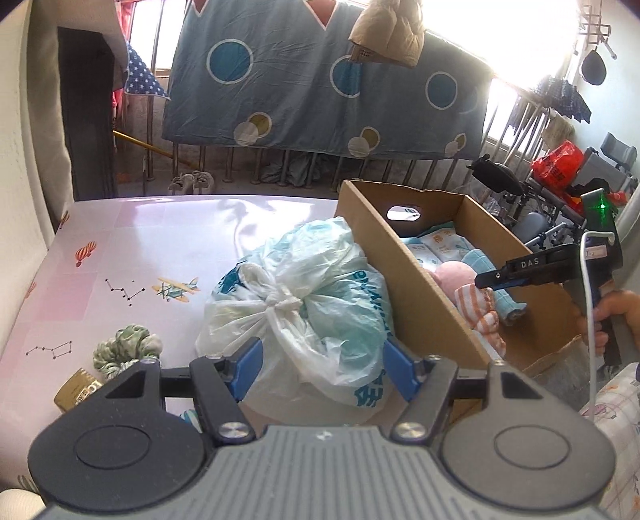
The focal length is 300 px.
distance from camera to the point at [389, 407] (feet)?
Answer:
1 foot
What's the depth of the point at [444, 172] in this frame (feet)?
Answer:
6 feet
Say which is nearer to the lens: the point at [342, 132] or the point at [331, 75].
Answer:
the point at [331, 75]
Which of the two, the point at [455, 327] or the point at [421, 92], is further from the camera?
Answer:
the point at [421, 92]
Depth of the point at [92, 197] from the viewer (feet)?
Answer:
2 feet
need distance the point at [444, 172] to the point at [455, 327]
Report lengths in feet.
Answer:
6 feet
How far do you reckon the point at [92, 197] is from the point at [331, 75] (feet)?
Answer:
4 feet
